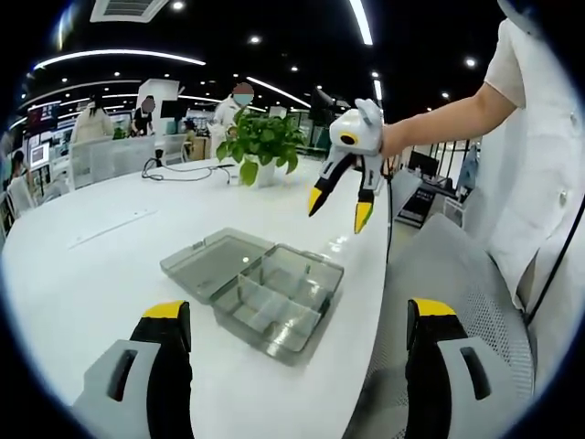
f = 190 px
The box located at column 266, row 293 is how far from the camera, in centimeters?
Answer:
Approximately 21.0 cm
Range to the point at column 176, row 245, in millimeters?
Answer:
Approximately 321 mm
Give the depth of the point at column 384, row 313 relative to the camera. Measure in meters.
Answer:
Approximately 0.265 m
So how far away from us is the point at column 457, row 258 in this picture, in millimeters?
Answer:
Approximately 209 mm
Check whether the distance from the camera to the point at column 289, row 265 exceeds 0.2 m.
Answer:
Yes
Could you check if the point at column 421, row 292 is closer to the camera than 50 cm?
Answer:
Yes
